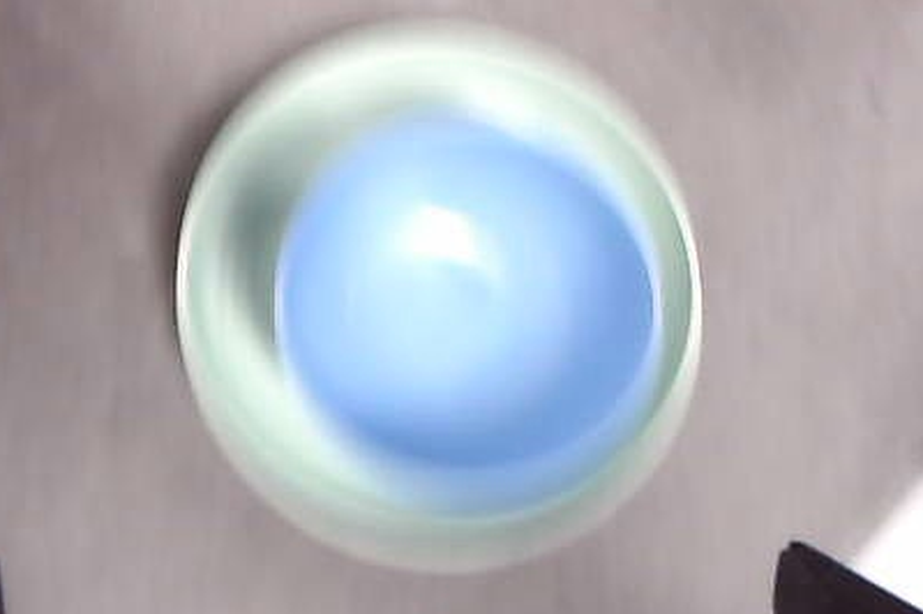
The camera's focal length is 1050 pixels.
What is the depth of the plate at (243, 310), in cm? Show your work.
Actual span ≈ 20.0 cm
Edge pixels: (176, 297), (700, 297)
Span in pixels = 700 − 176 = 524 px
Depth = focal length × actual span ÷ span in pixels = 1050 × 20.0 ÷ 524 = 40.1 cm
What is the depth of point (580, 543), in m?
0.411
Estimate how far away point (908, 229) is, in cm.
44.9
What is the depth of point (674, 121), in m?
0.437
